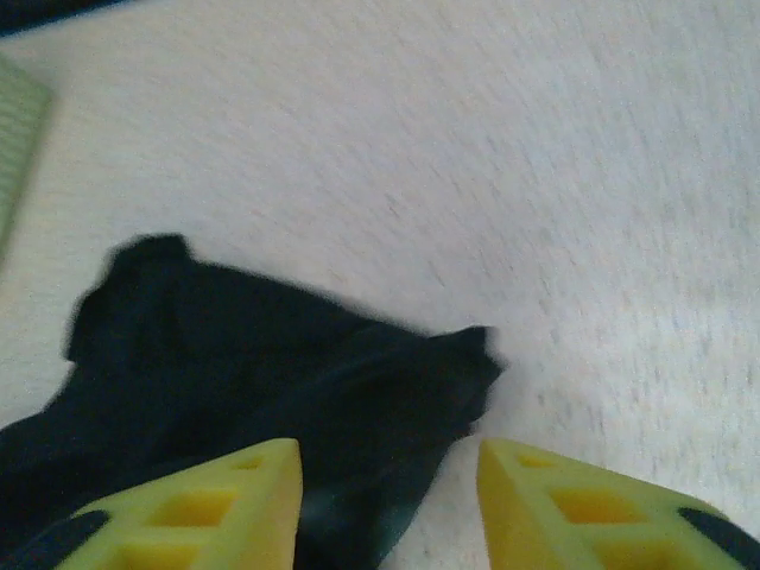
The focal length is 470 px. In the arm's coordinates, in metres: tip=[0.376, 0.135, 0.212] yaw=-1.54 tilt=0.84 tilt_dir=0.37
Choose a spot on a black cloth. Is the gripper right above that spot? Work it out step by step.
Black cloth: pixel (204, 361)
Spot straight below the gripper: (507, 450)
Offset right in the image: about -0.204 m
Offset up in the image: about 0.061 m
Image right, in the arm's axes = (cos(yaw), sin(yaw)) = (cos(-1.54), sin(-1.54)) = (0.031, -1.000)
Image up, in the arm's axes = (-sin(yaw), cos(yaw)) = (1.000, 0.031)
Move = offset right * image right + offset up * image up = -0.204 * (0.031, -1.000) + 0.061 * (1.000, 0.031) = (0.055, 0.206) m
Goal = tip + move = (0.376, 0.135) + (0.055, 0.206) = (0.431, 0.341) m
Length of the move = sqrt(0.055^2 + 0.206^2) = 0.213 m
Lined up (within 0.02 m)? 0.213 >= 0.02, so no
